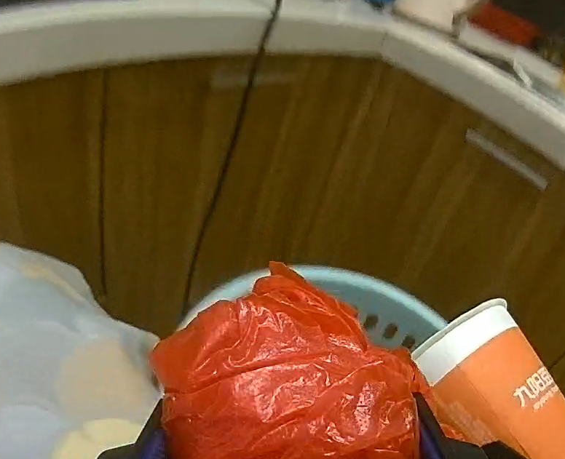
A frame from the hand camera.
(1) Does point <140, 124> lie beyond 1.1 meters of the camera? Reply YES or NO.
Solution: NO
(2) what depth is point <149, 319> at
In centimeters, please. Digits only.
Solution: 69.6
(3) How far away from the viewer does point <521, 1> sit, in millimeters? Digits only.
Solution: 978
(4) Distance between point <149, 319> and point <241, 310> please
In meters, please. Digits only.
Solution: 0.639
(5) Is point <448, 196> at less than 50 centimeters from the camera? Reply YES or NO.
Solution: NO
